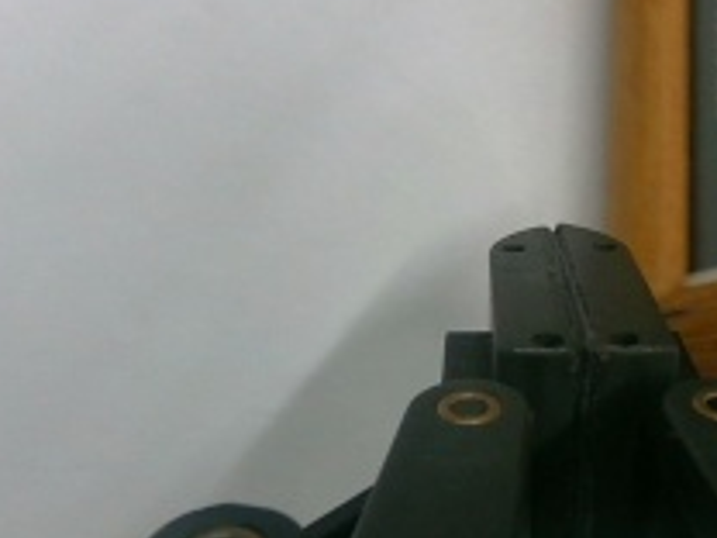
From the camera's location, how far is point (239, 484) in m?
0.110

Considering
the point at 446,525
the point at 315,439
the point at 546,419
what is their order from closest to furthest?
the point at 446,525 < the point at 546,419 < the point at 315,439

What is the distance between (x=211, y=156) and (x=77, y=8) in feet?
0.105

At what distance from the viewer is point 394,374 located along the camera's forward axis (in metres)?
0.115

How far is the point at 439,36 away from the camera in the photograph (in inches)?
5.27

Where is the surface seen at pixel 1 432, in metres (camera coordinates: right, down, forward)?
(-0.047, 0.023, 0.111)

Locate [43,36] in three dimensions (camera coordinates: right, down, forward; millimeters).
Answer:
(-47, -35, 129)

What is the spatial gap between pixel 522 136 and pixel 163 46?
0.196 ft

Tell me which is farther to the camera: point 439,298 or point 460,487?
point 439,298

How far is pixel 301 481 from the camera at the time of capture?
0.110 metres

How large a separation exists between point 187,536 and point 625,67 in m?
0.108

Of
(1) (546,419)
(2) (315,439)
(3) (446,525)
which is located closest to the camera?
(3) (446,525)

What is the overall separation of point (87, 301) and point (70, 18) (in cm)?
4.6

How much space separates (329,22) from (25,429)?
79 millimetres

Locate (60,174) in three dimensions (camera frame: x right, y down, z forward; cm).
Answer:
(-4.3, -1.4, 12.2)

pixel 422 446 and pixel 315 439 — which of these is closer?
pixel 422 446

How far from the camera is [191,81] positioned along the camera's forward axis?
128mm

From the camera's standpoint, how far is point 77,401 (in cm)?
11.2

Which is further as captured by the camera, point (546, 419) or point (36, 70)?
point (36, 70)

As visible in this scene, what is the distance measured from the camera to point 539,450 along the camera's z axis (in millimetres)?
79

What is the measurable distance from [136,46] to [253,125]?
0.022 metres

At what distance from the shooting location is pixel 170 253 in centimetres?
12.0

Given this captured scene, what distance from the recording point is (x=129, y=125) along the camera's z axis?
12.5 centimetres
